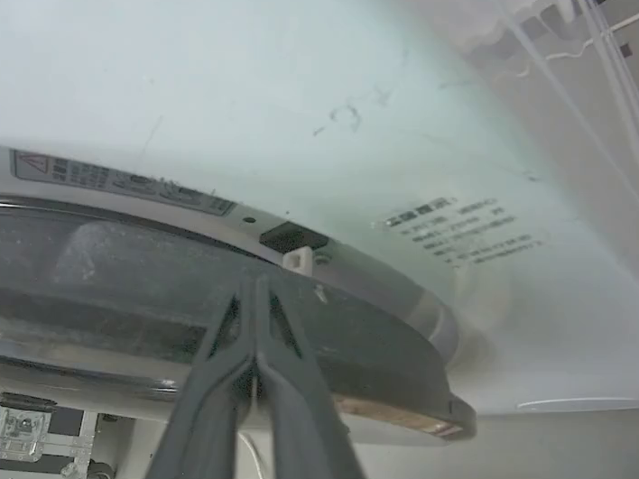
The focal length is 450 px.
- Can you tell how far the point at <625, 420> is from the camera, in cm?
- 49.5 cm
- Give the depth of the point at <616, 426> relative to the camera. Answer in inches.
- 19.6 in
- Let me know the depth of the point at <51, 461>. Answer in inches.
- 32.9 in
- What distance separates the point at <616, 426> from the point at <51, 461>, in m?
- 0.986 m
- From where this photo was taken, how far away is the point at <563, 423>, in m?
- 0.530 m
